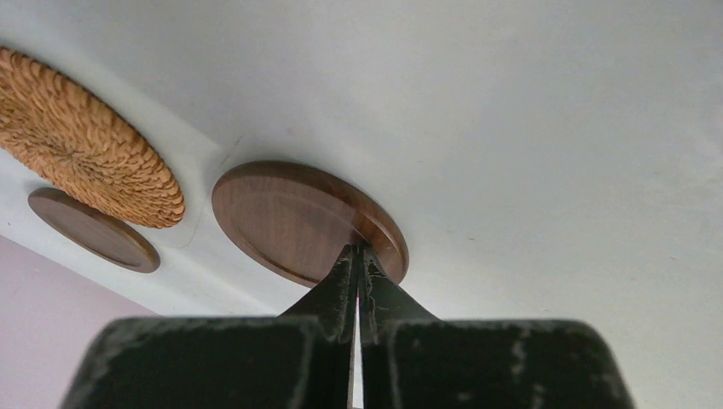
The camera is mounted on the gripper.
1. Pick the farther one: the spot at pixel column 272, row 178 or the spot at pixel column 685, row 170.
The farther one is the spot at pixel column 272, row 178.
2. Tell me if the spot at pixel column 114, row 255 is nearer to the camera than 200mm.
no
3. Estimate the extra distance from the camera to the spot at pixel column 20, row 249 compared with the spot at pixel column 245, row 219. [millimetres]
Around 249mm, I think.
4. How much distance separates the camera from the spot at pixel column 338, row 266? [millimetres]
It's about 114mm away.
